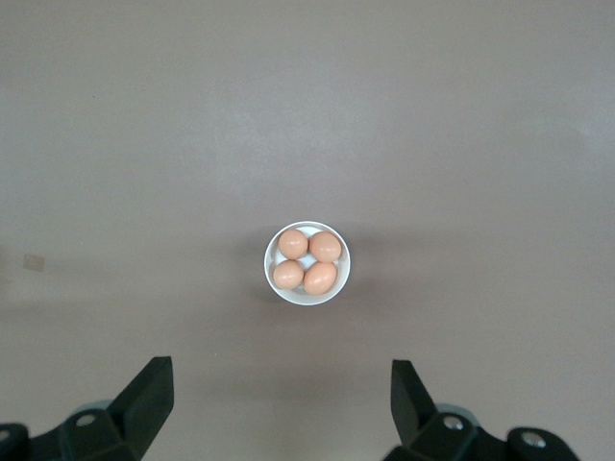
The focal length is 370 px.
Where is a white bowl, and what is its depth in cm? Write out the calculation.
Position in the image: (298, 297)
Edges: (264, 263), (350, 263)
Apparent span = 350 - 264 = 86 px
Actual span ≈ 12.0 cm
Distance from the camera = focal length × actual span / apparent span = 370 × 12.0 / 86 = 51.6 cm
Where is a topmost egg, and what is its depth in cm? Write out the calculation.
Position in the image: (293, 242)
Edges: (282, 234), (303, 254)
Apparent span = √((303 - 282)² + (254 - 234)²) = 29 px
Actual span ≈ 3.9 cm
Distance from the camera = focal length × actual span / apparent span = 370 × 3.9 / 29 = 49.8 cm
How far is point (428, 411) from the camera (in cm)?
11.3
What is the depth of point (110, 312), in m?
0.563
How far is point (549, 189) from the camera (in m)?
0.559
